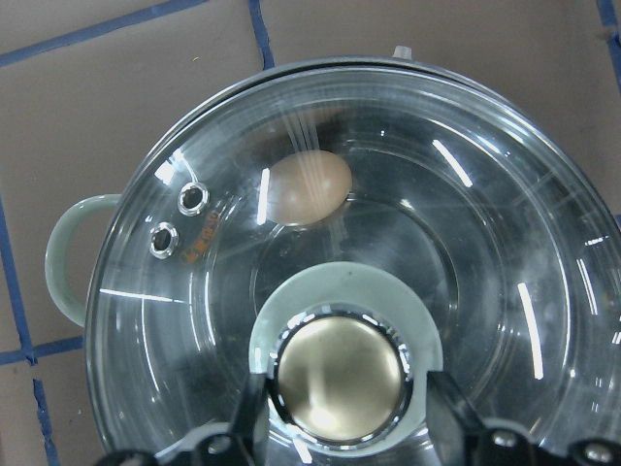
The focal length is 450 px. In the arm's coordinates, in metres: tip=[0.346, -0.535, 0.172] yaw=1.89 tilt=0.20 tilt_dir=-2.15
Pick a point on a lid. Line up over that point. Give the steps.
Lid: at (393, 170)
Where the gripper would land: (346, 399)
Error right in the image ≈ 0.024 m
Error up in the image ≈ 0.102 m
Image right, in the arm's axes = (cos(yaw), sin(yaw)) = (cos(1.89), sin(1.89)) = (-0.314, 0.949)
Image up, in the arm's axes = (-sin(yaw), cos(yaw)) = (-0.949, -0.314)
Move = error right · image right + error up · image up = 0.024 · (-0.314, 0.949) + 0.102 · (-0.949, -0.314) = (-0.104, -0.009) m
Target = tip + move = (0.346, -0.535) + (-0.104, -0.009) = (0.242, -0.544) m
Distance to move = √((-0.104)² + (-0.009)²) = 0.104 m
Lined up before moving (within 0.02 m)? 0.104 ≥ 0.02, so no
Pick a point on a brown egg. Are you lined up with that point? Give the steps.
Brown egg: at (311, 180)
Where the gripper would land: (346, 399)
Error right in the image ≈ -0.024 m
Error up in the image ≈ 0.096 m
Image right, in the arm's axes = (cos(yaw), sin(yaw)) = (cos(1.89), sin(1.89)) = (-0.314, 0.949)
Image up, in the arm's axes = (-sin(yaw), cos(yaw)) = (-0.949, -0.314)
Move = error right · image right + error up · image up = -0.024 · (-0.314, 0.949) + 0.096 · (-0.949, -0.314) = (-0.084, -0.053) m
Target = tip + move = (0.346, -0.535) + (-0.084, -0.053) = (0.262, -0.588) m
Distance to move = √((-0.084)² + (-0.053)²) = 0.099 m
Lined up (within 0.02 m)? 0.099 ≥ 0.02, so no
